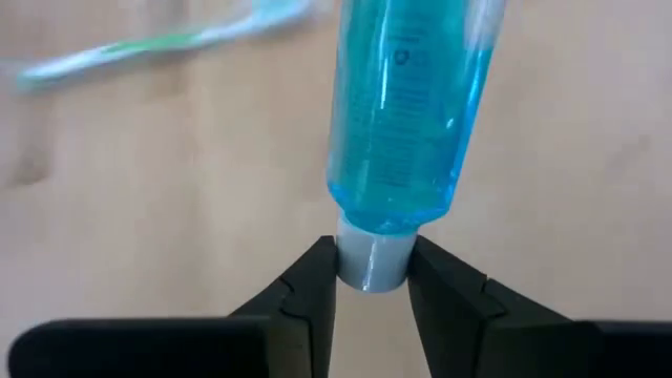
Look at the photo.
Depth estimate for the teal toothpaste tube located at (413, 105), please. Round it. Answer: roughly 6 cm
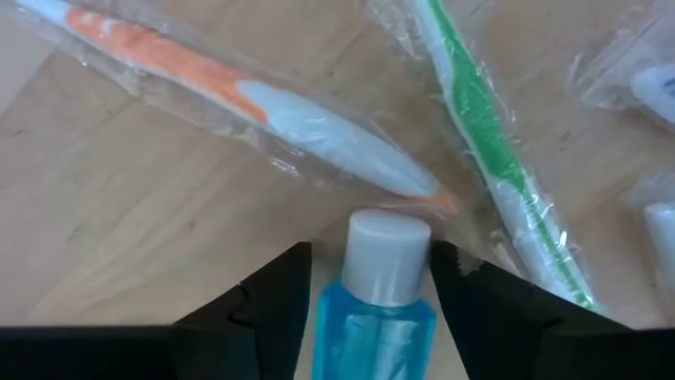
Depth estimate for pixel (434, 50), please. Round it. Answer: roughly 8 cm
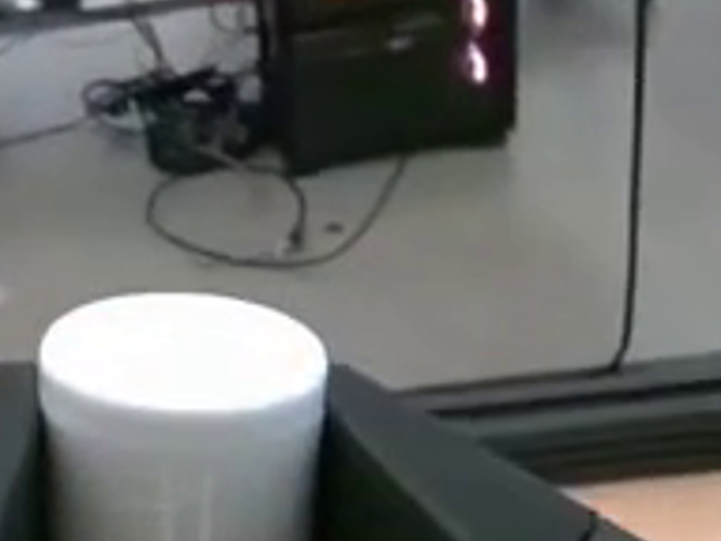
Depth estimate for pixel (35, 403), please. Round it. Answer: roughly 9 cm
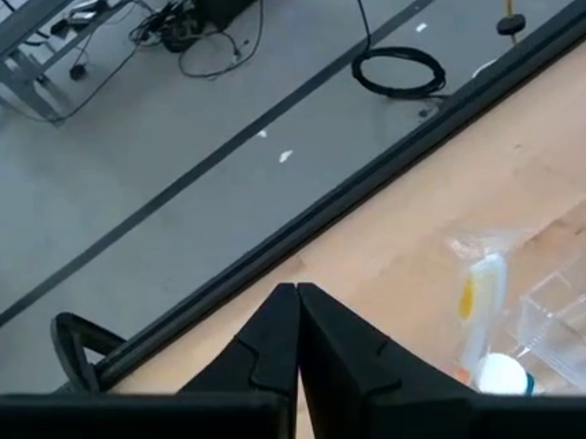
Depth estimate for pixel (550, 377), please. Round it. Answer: roughly 29 cm
